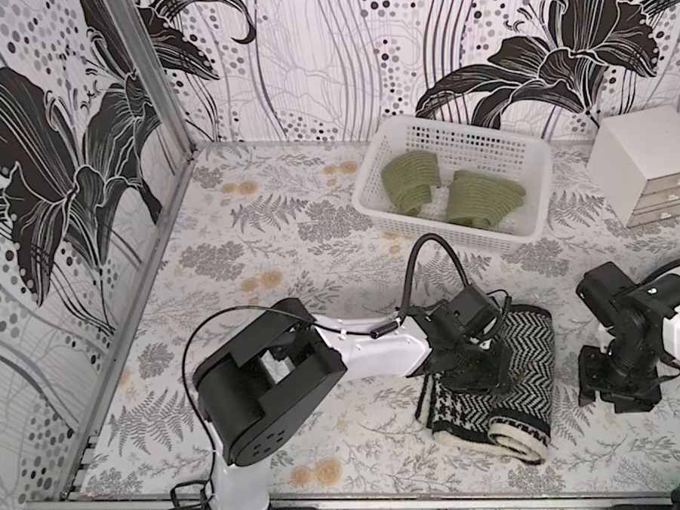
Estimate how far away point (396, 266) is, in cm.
103.3
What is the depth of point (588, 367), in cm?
74.4
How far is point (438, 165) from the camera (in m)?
1.141
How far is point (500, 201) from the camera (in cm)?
104.7
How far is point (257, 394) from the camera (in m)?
0.492
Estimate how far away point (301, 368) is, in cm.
48.6
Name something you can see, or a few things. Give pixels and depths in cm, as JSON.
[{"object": "white mini drawer cabinet", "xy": [650, 165], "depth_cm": 99.9}, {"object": "white plastic laundry basket", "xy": [495, 183], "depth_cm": 105.3}]
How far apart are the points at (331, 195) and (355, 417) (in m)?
0.458
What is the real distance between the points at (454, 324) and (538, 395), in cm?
19.5
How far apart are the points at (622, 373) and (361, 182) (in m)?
0.558
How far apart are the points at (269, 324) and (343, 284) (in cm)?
50.3
